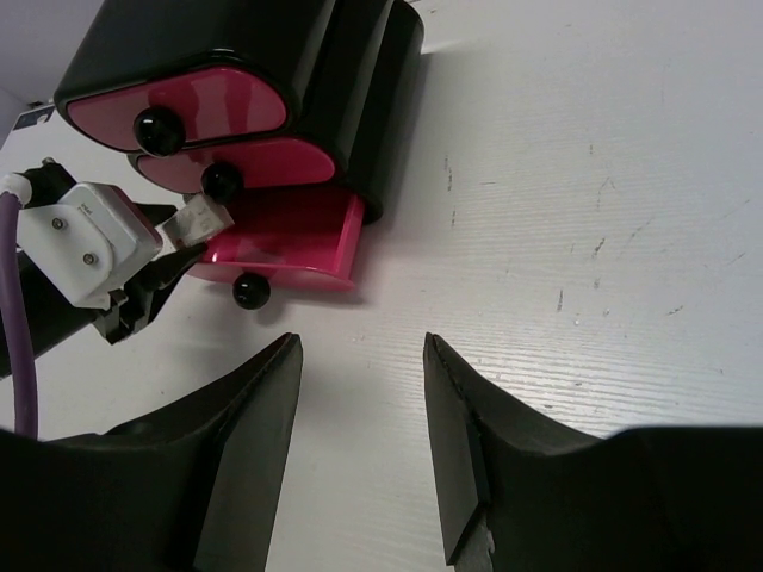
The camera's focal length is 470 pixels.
- grip width for the small black knob @ (x=157, y=128): 0.03 meters
